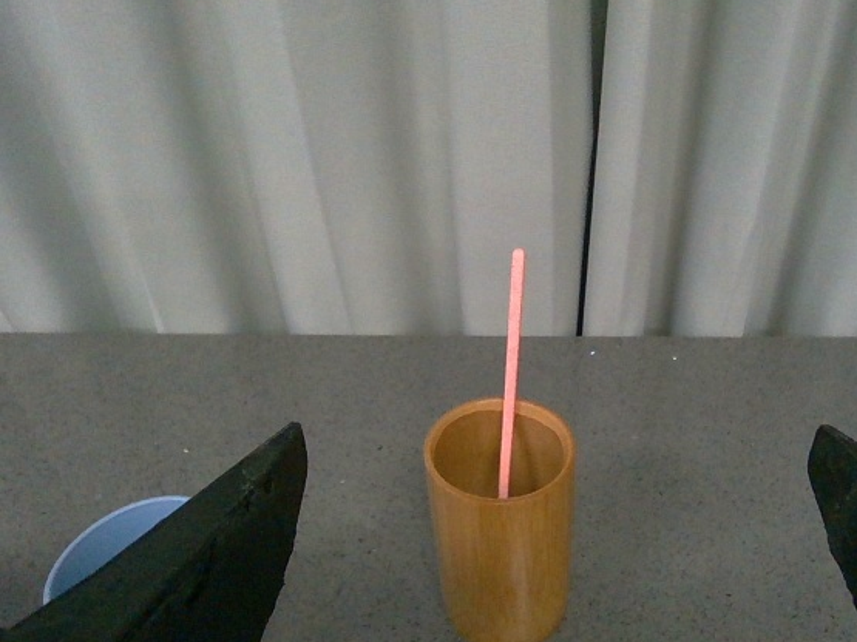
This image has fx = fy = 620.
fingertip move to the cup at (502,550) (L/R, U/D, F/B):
left: 0.5 cm, down: 19.1 cm, forward: 12.9 cm
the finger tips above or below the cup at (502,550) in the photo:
above
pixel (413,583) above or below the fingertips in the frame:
below
